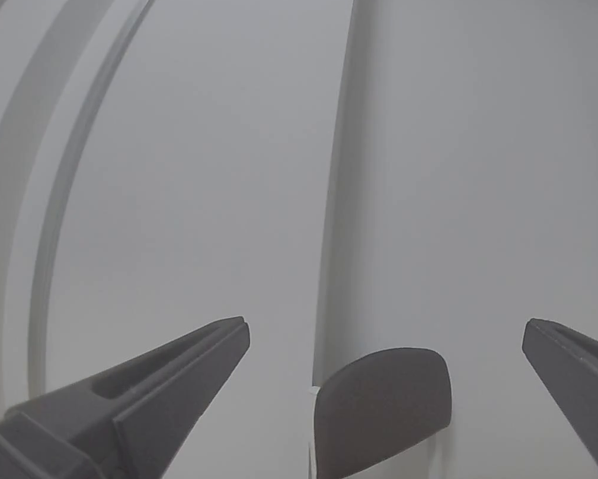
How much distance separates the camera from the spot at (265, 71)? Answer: 639 mm
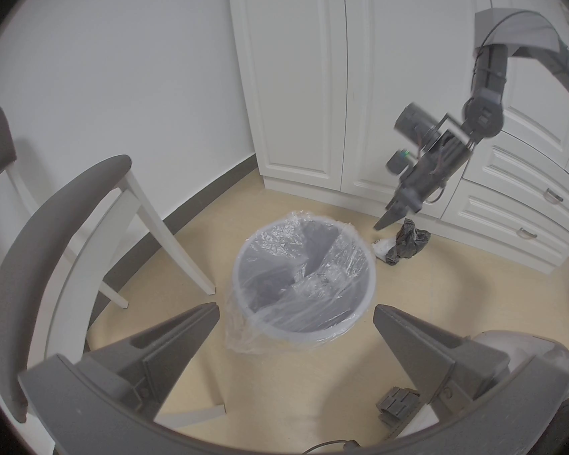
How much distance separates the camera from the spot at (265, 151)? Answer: 723 mm
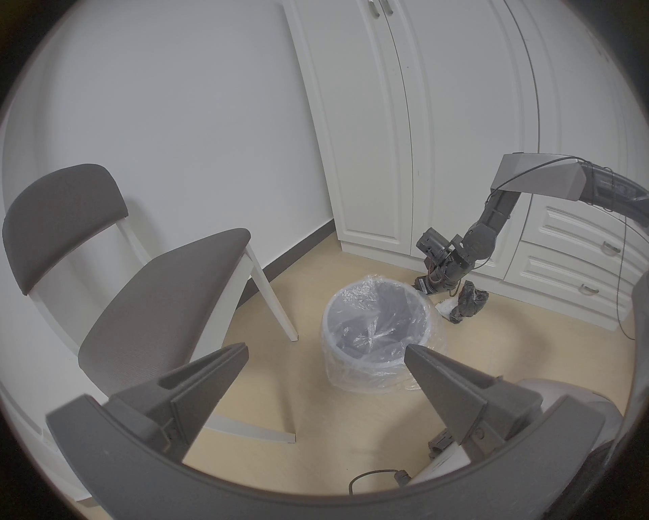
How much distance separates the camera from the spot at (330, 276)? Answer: 868 mm
